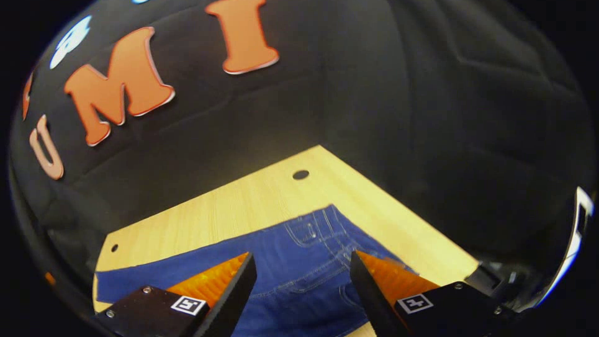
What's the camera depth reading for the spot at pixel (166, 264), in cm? 37.9 cm
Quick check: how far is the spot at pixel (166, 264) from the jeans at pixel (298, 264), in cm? 35.9 cm
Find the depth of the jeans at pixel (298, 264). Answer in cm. 33.0 cm
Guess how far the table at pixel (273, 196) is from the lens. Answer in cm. 57.0 cm
